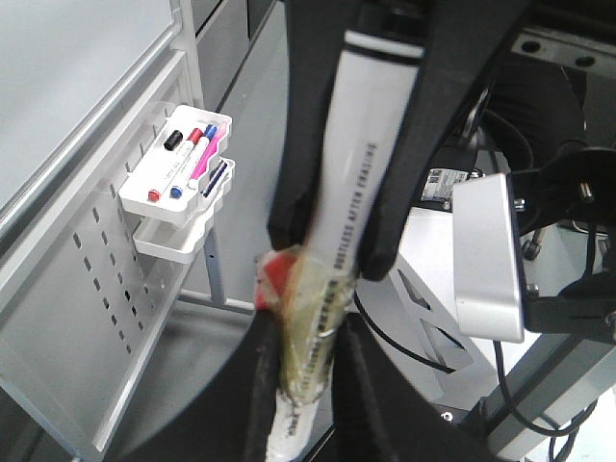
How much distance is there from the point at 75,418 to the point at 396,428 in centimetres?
63.5

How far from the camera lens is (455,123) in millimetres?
105

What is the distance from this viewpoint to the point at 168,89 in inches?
26.44

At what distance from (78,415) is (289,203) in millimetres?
619

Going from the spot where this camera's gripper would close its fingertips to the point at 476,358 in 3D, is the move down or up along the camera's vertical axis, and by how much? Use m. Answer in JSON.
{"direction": "down", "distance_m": 0.127}

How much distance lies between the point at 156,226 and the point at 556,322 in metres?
0.590

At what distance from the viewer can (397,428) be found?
0.227 feet

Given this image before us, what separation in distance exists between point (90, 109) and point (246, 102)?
1.510 meters

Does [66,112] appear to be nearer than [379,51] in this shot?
No

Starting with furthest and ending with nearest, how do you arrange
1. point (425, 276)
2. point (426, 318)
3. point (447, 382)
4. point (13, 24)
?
point (447, 382)
point (426, 318)
point (425, 276)
point (13, 24)

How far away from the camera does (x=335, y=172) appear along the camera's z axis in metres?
0.099

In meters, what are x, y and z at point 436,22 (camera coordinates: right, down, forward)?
(0.026, -0.039, 0.098)

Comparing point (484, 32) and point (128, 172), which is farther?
point (128, 172)

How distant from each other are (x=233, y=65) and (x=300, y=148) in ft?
6.535

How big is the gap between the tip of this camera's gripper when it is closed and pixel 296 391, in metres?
0.014

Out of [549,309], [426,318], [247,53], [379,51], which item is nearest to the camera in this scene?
[379,51]

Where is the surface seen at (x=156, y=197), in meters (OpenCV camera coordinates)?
(-0.193, -0.018, 0.605)

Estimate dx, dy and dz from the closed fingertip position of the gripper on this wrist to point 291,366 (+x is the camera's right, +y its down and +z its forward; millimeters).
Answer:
(-4, 6, 3)

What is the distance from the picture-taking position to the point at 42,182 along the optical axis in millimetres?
431

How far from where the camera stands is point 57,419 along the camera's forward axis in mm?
531

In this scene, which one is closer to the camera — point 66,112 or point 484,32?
point 484,32

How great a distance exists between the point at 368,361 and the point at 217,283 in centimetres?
109.2

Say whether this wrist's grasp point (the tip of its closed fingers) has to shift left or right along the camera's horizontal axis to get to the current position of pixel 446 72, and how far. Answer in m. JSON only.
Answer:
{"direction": "right", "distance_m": 0.029}

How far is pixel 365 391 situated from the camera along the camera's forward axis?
7.9 cm

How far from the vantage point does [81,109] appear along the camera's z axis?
0.471 meters

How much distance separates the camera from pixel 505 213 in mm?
186

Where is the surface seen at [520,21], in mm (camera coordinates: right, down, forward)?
(46, -41, 104)
